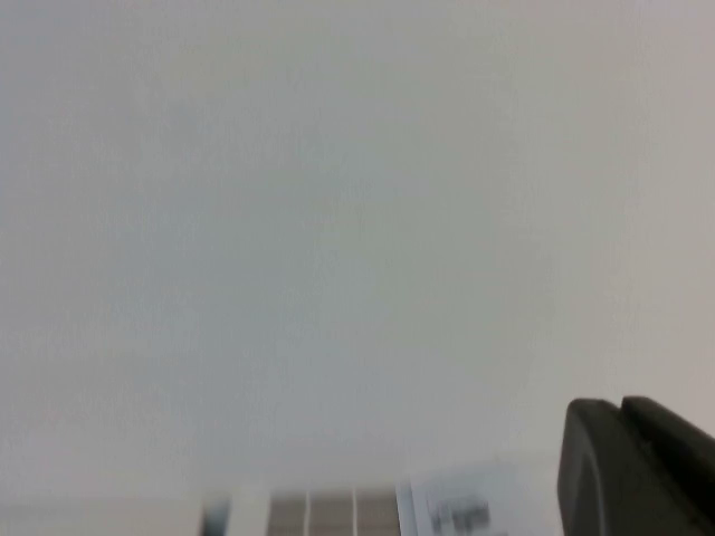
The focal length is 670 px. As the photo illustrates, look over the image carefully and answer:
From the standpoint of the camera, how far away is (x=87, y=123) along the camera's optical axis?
47.1 centimetres

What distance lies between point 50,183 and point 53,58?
89mm

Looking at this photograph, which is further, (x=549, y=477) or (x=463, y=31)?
(x=549, y=477)

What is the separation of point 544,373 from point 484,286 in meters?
0.109

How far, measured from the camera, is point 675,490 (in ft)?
0.267

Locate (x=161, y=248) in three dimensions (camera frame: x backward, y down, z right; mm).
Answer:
(-517, -22, -147)

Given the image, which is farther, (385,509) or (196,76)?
(385,509)

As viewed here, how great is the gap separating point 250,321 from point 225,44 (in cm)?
22.0

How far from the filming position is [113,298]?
540 millimetres

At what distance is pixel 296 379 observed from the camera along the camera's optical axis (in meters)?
0.589

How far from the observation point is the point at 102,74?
455mm

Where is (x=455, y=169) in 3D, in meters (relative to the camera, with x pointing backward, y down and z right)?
(-0.495, -0.079, 0.075)

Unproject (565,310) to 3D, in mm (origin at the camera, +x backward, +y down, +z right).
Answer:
(-565, 29, 177)

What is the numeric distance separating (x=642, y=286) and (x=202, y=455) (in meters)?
0.414

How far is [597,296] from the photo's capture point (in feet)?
1.837

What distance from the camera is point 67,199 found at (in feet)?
1.628

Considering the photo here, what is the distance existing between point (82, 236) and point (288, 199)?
158 mm

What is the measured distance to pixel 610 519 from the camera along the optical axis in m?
0.077

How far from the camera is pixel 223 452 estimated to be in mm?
628

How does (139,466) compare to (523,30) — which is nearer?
(523,30)

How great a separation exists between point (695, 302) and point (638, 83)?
0.659 feet
